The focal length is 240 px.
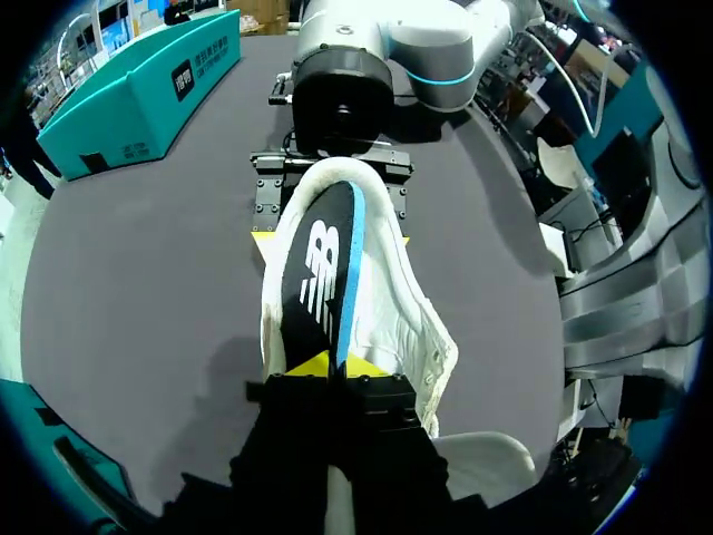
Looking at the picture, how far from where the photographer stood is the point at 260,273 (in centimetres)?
20.4

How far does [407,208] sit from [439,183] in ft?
0.255

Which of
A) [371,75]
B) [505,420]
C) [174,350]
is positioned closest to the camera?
[371,75]

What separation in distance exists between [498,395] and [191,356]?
0.323m

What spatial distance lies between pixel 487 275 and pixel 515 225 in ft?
0.418

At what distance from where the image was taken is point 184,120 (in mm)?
242

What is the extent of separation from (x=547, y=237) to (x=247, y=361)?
0.961 metres

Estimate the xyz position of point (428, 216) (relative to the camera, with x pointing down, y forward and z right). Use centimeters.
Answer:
(-5.9, 26.4, 9.5)

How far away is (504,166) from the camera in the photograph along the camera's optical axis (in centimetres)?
35.5

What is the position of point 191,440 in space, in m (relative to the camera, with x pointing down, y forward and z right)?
(0.159, 0.134, -0.144)

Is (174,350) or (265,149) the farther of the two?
(265,149)

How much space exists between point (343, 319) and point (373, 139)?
0.145 m

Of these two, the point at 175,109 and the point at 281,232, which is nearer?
the point at 281,232

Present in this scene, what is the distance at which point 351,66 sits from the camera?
100 millimetres

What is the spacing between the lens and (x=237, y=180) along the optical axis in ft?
0.764

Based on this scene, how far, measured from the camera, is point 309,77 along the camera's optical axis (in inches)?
4.06

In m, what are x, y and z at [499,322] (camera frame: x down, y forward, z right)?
(0.067, 0.234, 0.181)

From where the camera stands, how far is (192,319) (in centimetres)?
17.6

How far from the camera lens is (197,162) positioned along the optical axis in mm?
231

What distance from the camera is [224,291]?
19.1cm

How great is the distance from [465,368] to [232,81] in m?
0.580

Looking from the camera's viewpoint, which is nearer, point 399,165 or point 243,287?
point 399,165

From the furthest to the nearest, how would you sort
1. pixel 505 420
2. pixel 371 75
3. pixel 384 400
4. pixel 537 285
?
pixel 537 285, pixel 505 420, pixel 371 75, pixel 384 400
